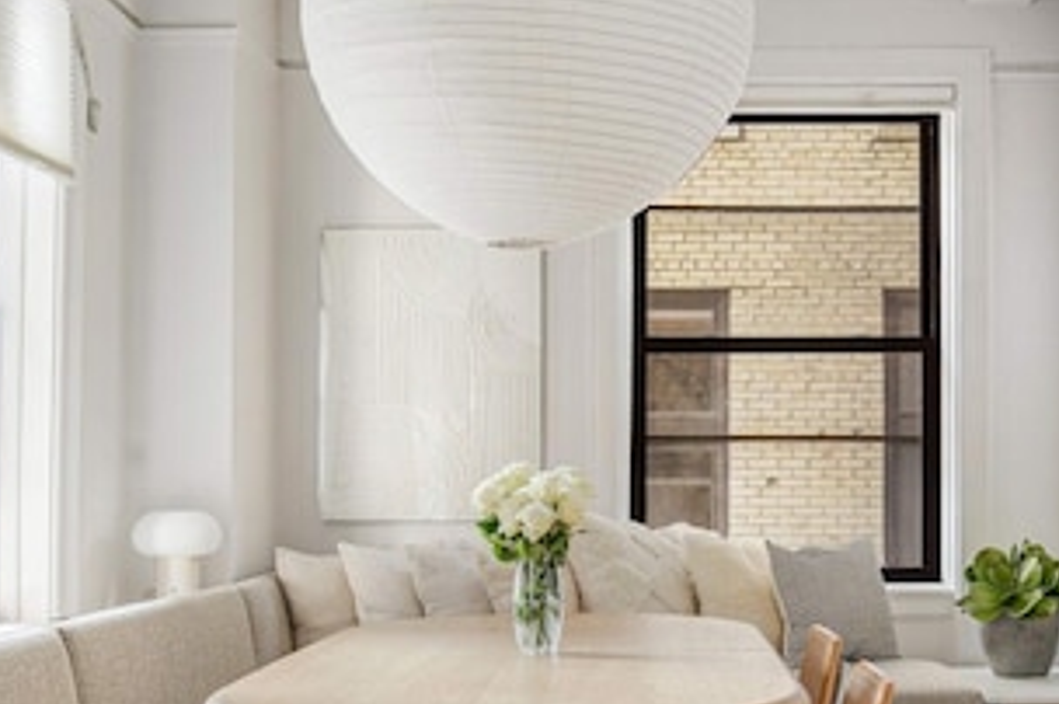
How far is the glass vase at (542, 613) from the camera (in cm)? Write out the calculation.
Edges: (540, 559), (540, 656)
Physical span ~ 21.4 cm
Span in the image = 656 - 559 = 97 px
Focal length ~ 1490 px
Distance from the camera = focal length * physical span / span in the image = 1490 * 21.4 / 97 = 328.7 cm
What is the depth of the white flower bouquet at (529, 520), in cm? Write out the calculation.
Edges: (471, 507), (586, 507)
Physical span ~ 24.8 cm
Span in the image = 586 - 471 = 115 px
Distance from the camera = focal length * physical span / span in the image = 1490 * 24.8 / 115 = 321.3 cm
